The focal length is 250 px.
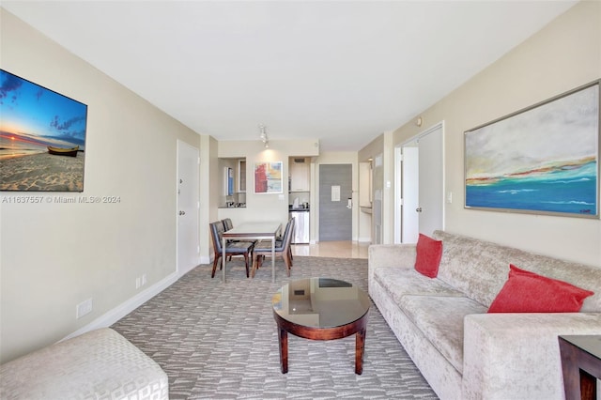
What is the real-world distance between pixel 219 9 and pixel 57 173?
5.35ft

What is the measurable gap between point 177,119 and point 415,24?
320 cm

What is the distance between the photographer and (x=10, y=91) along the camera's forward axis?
1504 mm

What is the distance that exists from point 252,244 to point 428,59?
10.6 ft

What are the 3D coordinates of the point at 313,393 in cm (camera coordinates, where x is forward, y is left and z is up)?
(151, -8, -118)

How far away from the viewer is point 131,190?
8.63 ft

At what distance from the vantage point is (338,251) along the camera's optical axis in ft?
17.6

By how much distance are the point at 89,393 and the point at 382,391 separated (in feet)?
4.98

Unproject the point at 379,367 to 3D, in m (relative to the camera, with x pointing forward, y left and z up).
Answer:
(1.74, -0.56, -1.18)

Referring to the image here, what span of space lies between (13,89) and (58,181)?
0.62 meters

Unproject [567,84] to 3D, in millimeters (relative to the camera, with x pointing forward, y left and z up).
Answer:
(1537, -1654, 718)

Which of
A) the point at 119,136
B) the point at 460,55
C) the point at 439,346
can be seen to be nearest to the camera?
the point at 439,346

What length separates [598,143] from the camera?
1363 mm

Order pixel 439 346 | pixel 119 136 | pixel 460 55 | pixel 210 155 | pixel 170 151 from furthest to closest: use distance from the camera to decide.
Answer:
pixel 210 155, pixel 170 151, pixel 119 136, pixel 460 55, pixel 439 346

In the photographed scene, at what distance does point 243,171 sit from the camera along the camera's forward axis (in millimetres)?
6594

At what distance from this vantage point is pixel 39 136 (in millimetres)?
1682

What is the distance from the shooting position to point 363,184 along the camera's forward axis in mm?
6379

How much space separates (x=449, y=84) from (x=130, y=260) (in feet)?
12.4

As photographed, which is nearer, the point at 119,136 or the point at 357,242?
the point at 119,136

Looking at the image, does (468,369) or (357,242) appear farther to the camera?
(357,242)

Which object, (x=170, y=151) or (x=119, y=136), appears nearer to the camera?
(x=119, y=136)

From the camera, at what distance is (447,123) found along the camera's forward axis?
9.22ft

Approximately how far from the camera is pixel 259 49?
189 centimetres
